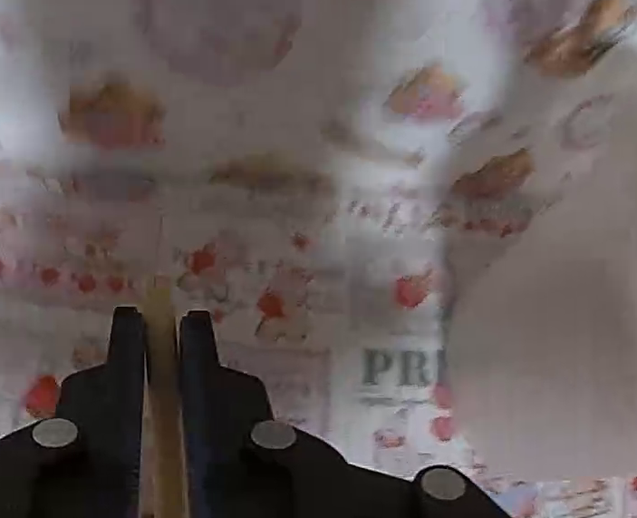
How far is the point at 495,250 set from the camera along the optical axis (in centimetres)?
19.6

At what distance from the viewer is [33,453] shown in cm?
7.0

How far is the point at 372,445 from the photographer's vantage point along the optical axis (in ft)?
0.51

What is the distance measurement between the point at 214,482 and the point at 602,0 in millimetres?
136

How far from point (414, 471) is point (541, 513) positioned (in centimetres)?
5.4

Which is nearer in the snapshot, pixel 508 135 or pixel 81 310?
pixel 81 310

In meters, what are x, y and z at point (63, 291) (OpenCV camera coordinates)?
(-0.071, 0.010, 0.145)

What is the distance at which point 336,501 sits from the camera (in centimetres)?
7.3

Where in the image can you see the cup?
[602,348]

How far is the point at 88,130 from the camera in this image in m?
0.15

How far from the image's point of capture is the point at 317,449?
3.30 inches

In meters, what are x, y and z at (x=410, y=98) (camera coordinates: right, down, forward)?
(0.028, -0.044, 0.152)

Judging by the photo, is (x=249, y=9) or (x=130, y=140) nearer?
(x=249, y=9)

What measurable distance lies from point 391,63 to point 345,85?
1.5 cm

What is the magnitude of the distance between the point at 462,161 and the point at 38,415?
0.15 m

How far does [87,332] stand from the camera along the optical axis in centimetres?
14.3

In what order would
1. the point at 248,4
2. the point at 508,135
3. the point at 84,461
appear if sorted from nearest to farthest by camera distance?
the point at 84,461, the point at 248,4, the point at 508,135

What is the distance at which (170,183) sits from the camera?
0.550ft
